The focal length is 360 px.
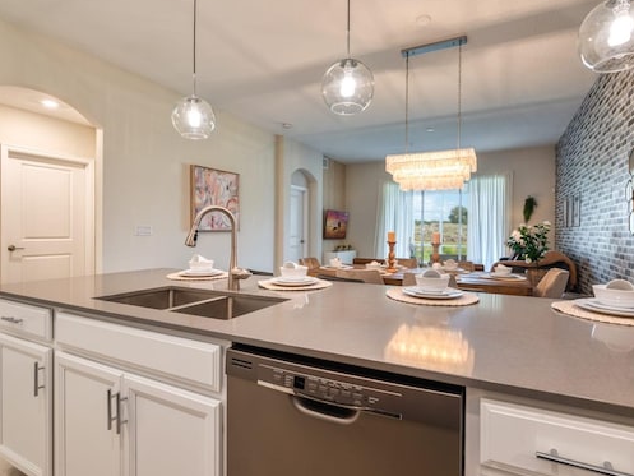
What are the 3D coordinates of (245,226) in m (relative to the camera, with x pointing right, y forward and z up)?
(-1.05, 5.39, 0.17)

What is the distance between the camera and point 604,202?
3.67 metres

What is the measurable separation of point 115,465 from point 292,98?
13.5 ft

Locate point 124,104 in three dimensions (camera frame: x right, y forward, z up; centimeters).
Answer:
(-195, 372, 136)

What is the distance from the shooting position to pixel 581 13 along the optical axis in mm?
2659

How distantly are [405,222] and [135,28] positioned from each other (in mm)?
6347

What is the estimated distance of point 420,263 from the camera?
303 inches

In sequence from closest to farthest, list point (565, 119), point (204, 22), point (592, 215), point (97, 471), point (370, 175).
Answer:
point (97, 471) < point (204, 22) < point (592, 215) < point (565, 119) < point (370, 175)

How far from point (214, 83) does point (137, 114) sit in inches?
34.8

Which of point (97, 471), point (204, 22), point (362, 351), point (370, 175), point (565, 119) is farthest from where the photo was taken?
point (370, 175)

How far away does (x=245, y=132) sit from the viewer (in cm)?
540

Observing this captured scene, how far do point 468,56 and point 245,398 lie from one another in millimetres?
3559

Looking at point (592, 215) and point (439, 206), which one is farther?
point (439, 206)

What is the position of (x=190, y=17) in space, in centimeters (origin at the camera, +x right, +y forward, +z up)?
(-97, 283, 170)

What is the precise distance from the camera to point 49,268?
4.39m

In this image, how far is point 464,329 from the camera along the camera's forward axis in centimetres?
103

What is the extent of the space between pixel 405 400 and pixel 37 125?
521 centimetres

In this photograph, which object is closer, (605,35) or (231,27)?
(605,35)

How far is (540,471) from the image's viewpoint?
65 centimetres

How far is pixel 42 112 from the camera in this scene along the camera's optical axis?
428cm

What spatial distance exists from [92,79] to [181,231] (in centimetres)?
176

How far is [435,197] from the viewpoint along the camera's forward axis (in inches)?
308

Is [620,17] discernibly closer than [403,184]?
Yes
